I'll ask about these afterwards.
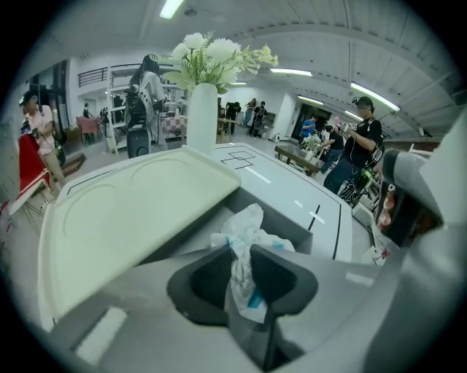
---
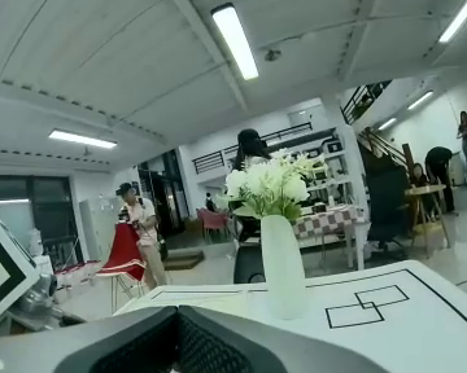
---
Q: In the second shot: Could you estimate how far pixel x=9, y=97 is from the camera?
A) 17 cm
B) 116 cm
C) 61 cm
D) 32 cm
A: B
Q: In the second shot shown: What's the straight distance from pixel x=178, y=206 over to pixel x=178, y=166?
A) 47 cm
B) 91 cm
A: B
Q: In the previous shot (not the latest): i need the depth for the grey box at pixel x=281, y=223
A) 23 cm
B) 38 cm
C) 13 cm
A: C
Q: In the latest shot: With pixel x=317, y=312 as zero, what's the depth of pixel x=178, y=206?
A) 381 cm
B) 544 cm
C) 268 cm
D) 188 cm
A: A
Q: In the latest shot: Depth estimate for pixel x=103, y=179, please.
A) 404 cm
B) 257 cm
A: A
